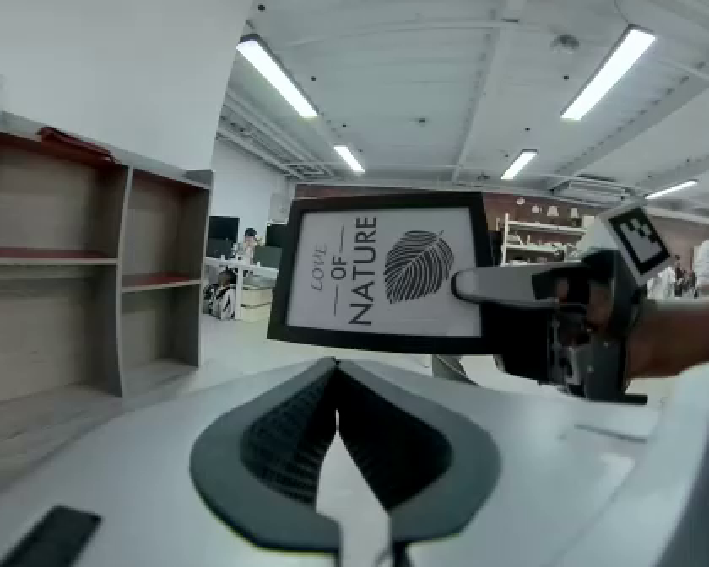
pixel (255, 39) camera depth: 115 cm.
deeper object, pixel (173, 19) vs pixel (341, 282): Pixel (173, 19).
measured distance pixel (324, 73) to pixel (341, 282): 288 cm.
